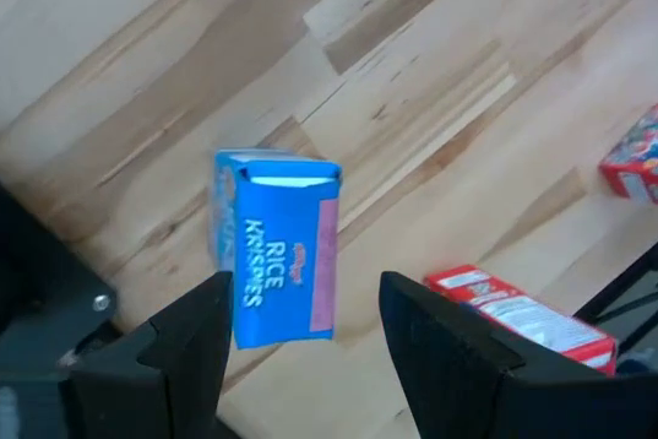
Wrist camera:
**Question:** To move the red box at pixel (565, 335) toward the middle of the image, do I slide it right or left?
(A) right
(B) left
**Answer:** B

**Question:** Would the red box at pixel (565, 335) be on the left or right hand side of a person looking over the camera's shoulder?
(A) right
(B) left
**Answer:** A

